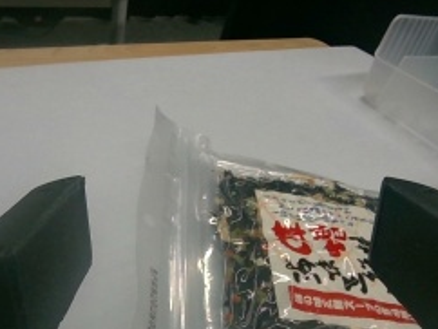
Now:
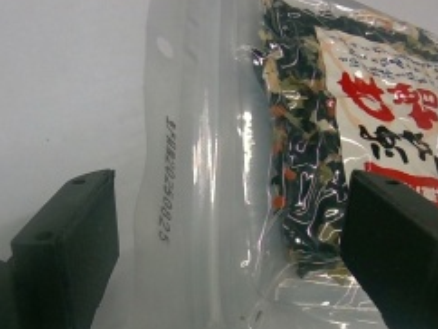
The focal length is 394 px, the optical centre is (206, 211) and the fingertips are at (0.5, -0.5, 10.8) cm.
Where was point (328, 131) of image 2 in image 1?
[262, 265]
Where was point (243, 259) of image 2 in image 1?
out of view
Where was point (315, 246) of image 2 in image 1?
out of view
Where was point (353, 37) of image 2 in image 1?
[283, 194]
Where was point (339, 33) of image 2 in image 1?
[272, 192]
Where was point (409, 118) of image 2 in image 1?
[324, 250]
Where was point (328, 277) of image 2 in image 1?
out of view
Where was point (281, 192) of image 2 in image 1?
[230, 311]
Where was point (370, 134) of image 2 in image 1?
[293, 265]
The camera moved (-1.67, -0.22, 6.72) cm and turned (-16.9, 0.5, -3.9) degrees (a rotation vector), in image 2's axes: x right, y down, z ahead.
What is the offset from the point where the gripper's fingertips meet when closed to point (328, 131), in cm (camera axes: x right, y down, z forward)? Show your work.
Same point in image 1: (262, 265)
Lens distortion: small
Without the rotation = (262, 265) rotated by (16.9, -0.5, 3.9) degrees = (259, 152)
Shift in x = 259 - 328 = -69 px
Pixels from centre = 259 - 206 = 53 px
Depth = (focal length · move right - pixels from centre · move ahead) / shift = (394 · (-1.67) - 53 · 6.72) / (-69) = (-657.98 - 356.16) / (-69) = -1014.14 / (-69) = 14.7 cm
Right of the camera = (x - centre x) · depth / focal length = (328 - 206) · 14.7 / 394 = 4.6 cm
Down from the camera = (y - centre y) · depth / focal length = (131 - 211) · 14.7 / 394 = -3.0 cm
Offset = (right, down, depth) - fingertips = (4.6, -3.0, 14.7) - (0.5, -0.5, 10.8) = (4.1, -2.5, 3.9) cm
Would the fingertips close on that exact spot? no
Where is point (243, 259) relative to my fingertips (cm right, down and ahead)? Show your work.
Same point in image 1: out of view, so can't triangulate
Depth ≈ 12.7 cm
Right of the camera = (x - centre x) · depth / focal length = (243 - 206) · 12.7 / 394 = 1.2 cm
Down from the camera = (y - centre y) · depth / focal length = (259 - 211) · 12.7 / 394 = 1.5 cm
Offset = (right, down, depth) - fingertips = (1.2, 1.5, 12.7) - (0.5, -0.5, 10.8) = (0.7, 2.0, 1.9) cm
Would the fingertips close on that exact spot? no
